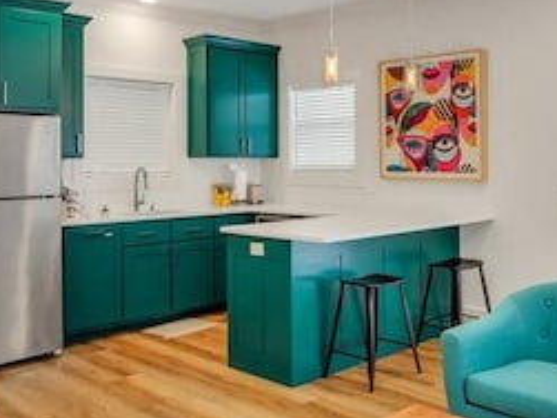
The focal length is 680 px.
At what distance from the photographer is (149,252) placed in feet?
18.4

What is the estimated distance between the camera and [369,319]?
4.11 metres

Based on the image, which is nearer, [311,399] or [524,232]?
[311,399]

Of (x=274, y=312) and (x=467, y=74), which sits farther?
(x=467, y=74)

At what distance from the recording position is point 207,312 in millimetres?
6134

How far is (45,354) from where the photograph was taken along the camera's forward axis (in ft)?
16.4

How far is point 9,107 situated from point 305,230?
2.12 m

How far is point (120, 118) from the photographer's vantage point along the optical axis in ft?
20.1

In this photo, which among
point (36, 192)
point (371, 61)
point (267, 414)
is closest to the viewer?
point (267, 414)

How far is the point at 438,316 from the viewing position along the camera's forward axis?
16.9 feet

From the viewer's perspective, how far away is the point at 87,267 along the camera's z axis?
17.3ft

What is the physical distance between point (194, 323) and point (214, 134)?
1.68 metres

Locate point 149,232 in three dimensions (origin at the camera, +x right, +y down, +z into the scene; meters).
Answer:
(-1.01, 0.17, 5.60)

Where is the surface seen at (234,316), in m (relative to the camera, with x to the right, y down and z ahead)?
(-0.27, 0.68, 4.53)

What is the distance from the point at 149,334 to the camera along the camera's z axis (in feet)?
18.0

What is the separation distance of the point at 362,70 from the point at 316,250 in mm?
2271

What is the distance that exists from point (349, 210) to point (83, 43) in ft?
8.54

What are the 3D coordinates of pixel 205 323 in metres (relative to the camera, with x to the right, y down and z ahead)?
(-0.58, 0.92, 5.78)

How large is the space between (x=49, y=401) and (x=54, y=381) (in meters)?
0.38

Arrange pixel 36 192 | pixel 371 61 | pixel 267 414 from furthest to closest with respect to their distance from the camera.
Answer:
pixel 371 61 → pixel 36 192 → pixel 267 414

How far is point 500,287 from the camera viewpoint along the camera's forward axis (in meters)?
5.07

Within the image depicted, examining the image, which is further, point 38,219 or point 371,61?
point 371,61

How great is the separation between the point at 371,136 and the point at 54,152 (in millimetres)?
2582
